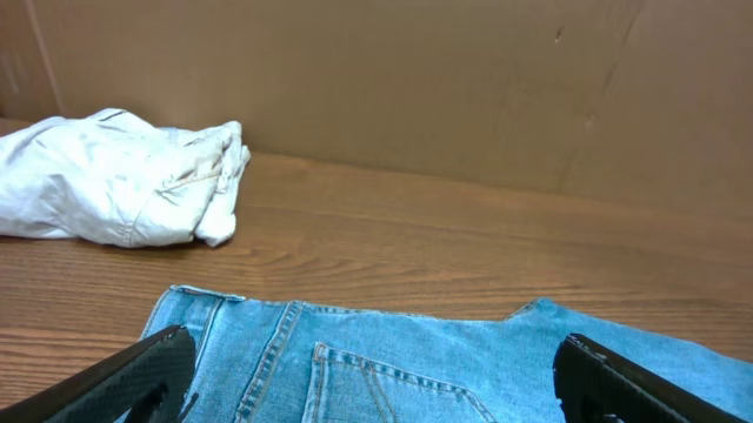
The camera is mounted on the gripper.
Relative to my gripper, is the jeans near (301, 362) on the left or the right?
left
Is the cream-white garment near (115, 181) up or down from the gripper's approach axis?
down
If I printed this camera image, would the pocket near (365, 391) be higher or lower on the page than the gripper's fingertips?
lower
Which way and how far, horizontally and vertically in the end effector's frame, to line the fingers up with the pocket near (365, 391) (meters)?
0.009 m to the left, 0.149 m down
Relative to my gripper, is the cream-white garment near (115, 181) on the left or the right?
left
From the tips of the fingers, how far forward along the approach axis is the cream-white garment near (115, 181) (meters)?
0.266 m
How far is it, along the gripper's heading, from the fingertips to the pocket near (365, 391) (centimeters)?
10.7 cm
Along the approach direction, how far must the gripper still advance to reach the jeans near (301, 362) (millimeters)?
123 mm
